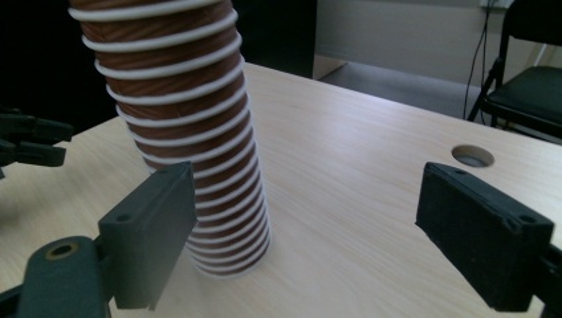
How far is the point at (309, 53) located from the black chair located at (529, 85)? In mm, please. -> 883 millimetres.
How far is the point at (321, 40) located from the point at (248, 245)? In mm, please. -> 1893 millimetres.
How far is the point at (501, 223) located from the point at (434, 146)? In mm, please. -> 379 millimetres.
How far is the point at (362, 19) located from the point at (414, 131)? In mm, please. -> 1458 millimetres.
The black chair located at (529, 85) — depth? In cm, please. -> 99.5 centimetres.
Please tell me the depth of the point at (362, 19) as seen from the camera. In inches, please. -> 65.0 inches.
